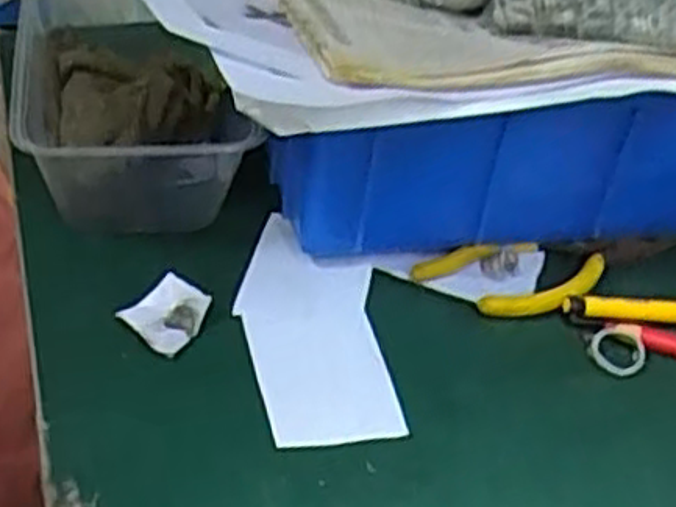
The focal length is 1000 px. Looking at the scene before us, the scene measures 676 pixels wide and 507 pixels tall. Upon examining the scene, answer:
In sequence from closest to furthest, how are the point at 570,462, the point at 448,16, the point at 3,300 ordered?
the point at 570,462, the point at 448,16, the point at 3,300

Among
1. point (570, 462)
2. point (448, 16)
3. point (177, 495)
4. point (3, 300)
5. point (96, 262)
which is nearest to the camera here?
point (177, 495)

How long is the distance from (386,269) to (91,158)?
14.1 cm

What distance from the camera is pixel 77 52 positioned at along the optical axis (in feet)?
1.549

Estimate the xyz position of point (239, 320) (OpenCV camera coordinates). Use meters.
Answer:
(-0.042, 0.029, 0.424)

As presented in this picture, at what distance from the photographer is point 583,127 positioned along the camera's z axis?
0.425 meters

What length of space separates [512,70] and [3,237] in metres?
0.343

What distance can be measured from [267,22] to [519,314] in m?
0.166

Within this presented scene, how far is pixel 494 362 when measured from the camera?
43.0 centimetres

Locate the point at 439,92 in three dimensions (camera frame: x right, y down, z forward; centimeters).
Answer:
(3.6, -5.9, 37.8)

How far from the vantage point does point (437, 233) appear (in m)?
0.455

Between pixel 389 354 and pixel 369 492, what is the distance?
68mm

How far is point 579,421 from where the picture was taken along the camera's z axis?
0.409 meters

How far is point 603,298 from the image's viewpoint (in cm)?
44.9

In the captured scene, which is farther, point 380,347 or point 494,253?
point 494,253

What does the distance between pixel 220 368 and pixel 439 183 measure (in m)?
0.122

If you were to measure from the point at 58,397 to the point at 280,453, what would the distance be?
0.091 meters

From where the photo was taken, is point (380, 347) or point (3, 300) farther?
point (3, 300)

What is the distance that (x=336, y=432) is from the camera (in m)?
0.381

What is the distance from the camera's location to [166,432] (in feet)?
1.214

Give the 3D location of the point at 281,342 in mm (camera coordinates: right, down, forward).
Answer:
(-24, 37, 416)

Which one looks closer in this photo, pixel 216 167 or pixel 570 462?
pixel 570 462

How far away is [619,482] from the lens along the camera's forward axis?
38.7cm
